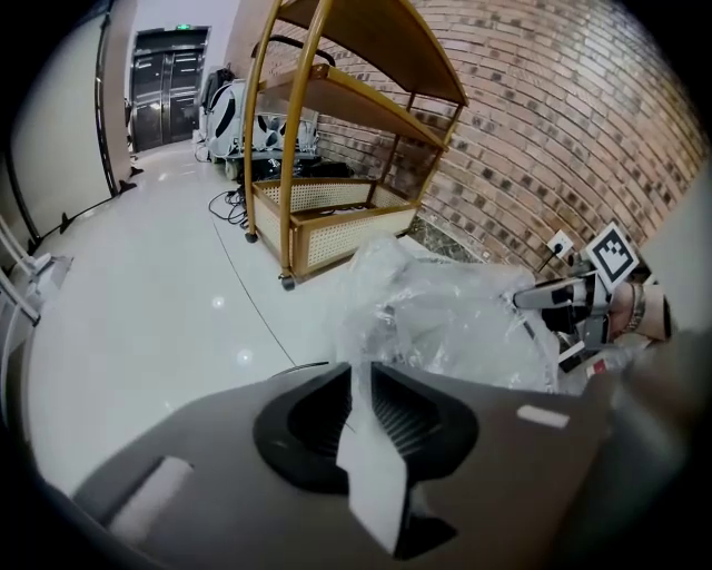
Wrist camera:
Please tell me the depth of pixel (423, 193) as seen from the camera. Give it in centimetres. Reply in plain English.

The camera sees pixel (423, 193) at a depth of 69.7 cm.

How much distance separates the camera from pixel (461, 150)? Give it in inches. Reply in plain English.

Pixel (461, 150) is at a depth of 21.4 in.

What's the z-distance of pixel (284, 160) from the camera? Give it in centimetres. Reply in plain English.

Seen from the camera, pixel (284, 160) lies at a depth of 22.4 cm.

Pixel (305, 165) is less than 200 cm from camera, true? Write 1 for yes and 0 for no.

1

